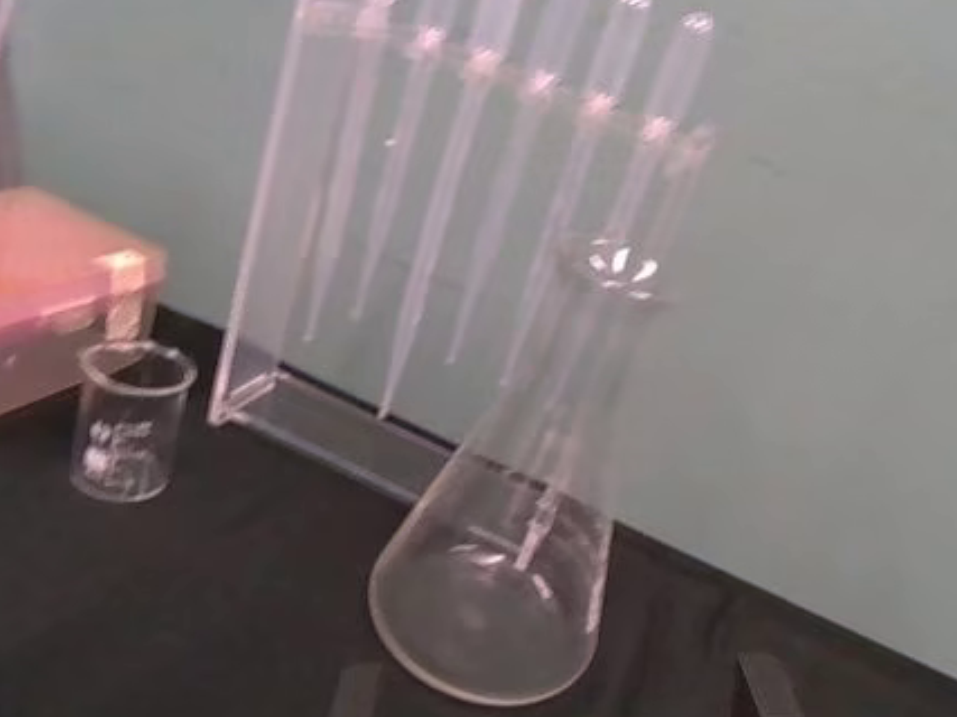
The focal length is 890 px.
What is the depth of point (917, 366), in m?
0.603
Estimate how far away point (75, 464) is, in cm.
32.7
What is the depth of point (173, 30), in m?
0.709
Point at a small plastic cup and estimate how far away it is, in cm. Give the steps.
Position in the image: (137, 382)
Edges: (128, 503), (139, 342)
Apparent size = √((139 - 128)² + (503 - 342)²) = 161 px
Real size ≈ 6.1 cm
Depth = focal length × real size / apparent size = 890 × 6.1 / 161 = 33.7 cm
